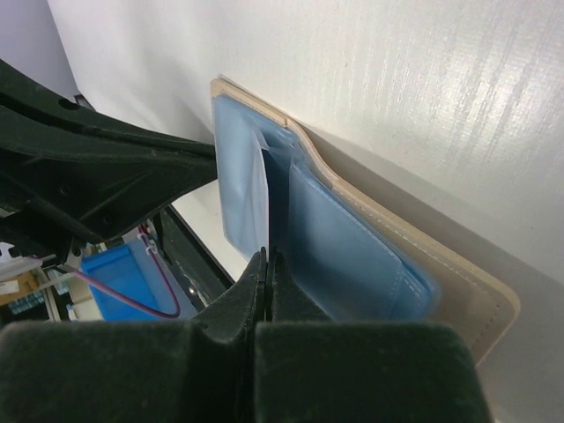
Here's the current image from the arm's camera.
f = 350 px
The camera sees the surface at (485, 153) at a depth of 3 inches.
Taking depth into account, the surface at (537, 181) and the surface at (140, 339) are 3 inches apart.
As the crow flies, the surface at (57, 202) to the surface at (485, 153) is 7 inches.
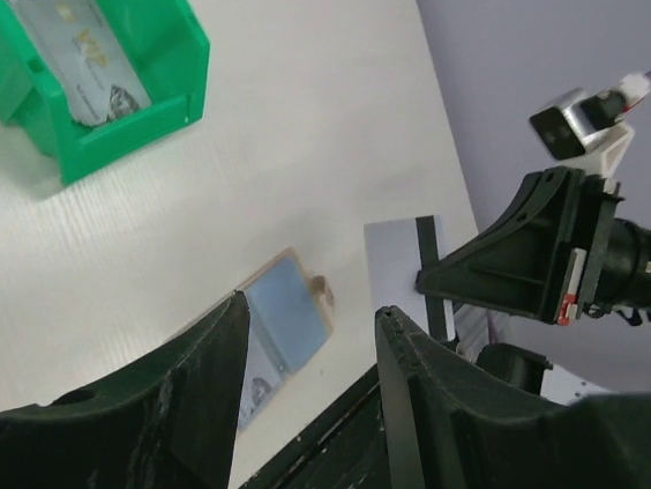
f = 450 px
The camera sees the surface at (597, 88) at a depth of 24 inches.
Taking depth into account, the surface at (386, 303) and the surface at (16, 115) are 10 inches apart.
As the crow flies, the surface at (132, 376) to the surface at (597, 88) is 28 inches.
